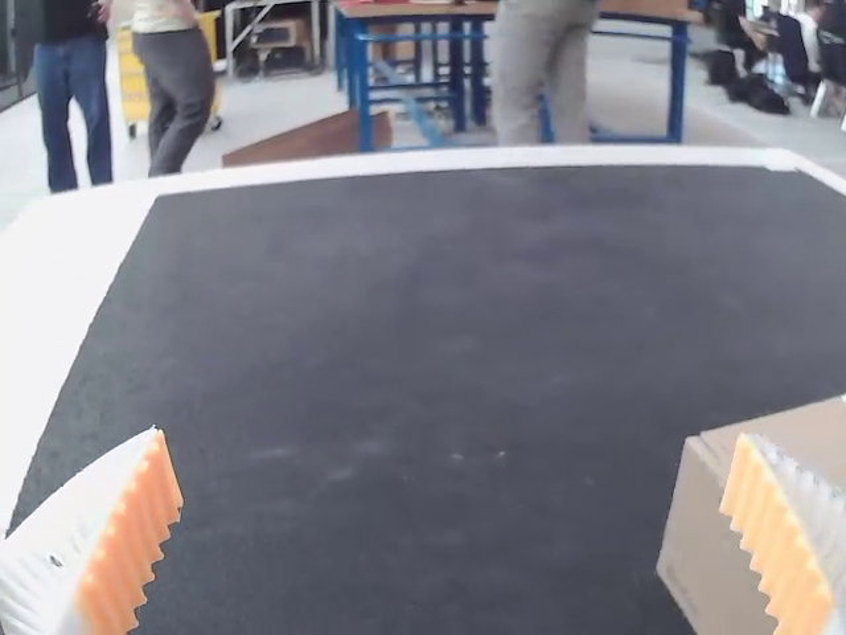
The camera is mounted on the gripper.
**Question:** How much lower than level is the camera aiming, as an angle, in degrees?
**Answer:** 28

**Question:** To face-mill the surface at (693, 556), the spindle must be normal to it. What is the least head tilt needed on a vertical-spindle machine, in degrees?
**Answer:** 86

